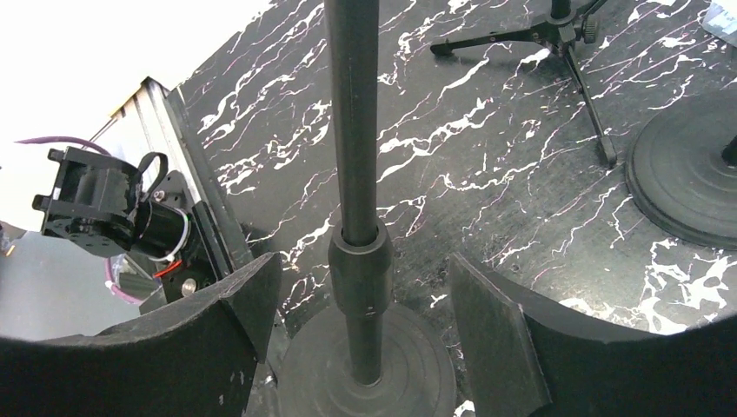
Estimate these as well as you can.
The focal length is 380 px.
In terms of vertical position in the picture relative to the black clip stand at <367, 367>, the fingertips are further up.
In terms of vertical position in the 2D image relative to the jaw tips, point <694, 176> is further up.
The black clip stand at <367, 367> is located 79 mm from the end effector's fingertips.
